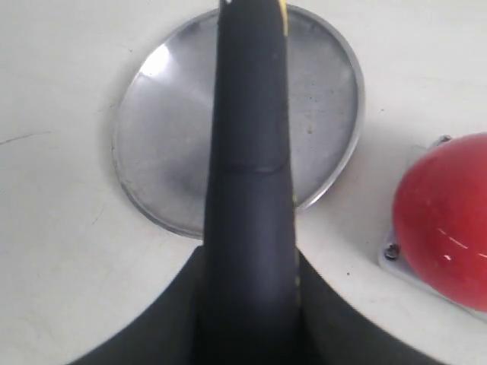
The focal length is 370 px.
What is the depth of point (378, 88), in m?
0.276
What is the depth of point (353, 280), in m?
0.234
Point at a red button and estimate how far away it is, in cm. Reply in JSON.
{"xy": [440, 203], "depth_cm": 17.8}
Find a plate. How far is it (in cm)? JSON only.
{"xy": [163, 125], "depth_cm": 31.3}
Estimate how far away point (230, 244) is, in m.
0.080
